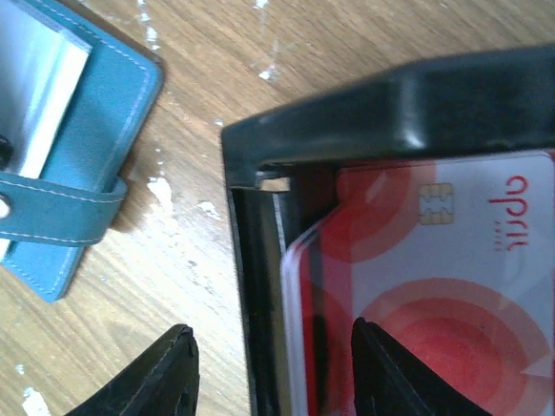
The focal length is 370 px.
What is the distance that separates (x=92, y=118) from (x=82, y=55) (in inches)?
0.80

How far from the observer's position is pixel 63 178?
0.14 metres

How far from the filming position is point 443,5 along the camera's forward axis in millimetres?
103

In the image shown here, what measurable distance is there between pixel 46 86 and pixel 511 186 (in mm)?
148

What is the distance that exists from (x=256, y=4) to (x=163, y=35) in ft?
0.11

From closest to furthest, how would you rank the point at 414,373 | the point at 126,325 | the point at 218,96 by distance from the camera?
the point at 414,373 → the point at 218,96 → the point at 126,325

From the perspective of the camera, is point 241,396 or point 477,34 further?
point 241,396

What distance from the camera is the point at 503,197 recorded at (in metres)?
0.09

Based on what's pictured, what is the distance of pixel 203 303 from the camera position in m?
0.14

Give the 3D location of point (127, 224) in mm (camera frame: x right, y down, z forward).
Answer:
(-56, 6, 138)

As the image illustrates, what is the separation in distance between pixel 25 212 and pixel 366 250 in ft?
0.33

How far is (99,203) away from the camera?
12.1 centimetres

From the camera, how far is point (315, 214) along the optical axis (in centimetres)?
8.9

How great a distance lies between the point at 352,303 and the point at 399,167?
4.1cm

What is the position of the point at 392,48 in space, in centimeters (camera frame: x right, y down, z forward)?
(3.3, -4.6, 10.8)

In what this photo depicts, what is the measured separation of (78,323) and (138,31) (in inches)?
4.59

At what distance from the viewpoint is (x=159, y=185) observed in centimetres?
13.2

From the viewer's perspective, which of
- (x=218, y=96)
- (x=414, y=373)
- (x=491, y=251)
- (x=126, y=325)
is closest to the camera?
(x=414, y=373)

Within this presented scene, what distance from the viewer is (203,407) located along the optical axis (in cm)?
14.4

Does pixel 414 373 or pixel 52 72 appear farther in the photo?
pixel 52 72

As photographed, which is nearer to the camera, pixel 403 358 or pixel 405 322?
pixel 403 358

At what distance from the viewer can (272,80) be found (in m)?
0.12

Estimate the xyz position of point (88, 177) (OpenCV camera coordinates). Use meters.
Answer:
(-0.068, -0.011, 0.132)
